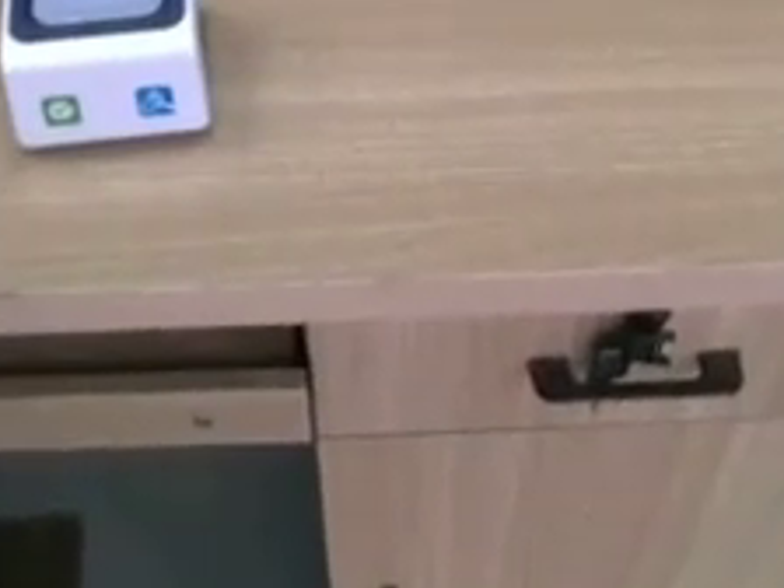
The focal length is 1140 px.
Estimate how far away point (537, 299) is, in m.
0.522
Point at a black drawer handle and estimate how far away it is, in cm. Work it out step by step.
Location: (635, 341)
Edge pixels: (529, 364), (735, 350)
Apparent size = sqrt((735 - 529)**2 + (364 - 350)**2) = 206 px
True size ~ 10.8 cm
Depth = focal length * true size / apparent size = 1140 * 10.8 / 206 = 59.8 cm
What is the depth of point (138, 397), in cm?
60.2
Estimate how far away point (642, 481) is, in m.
0.720
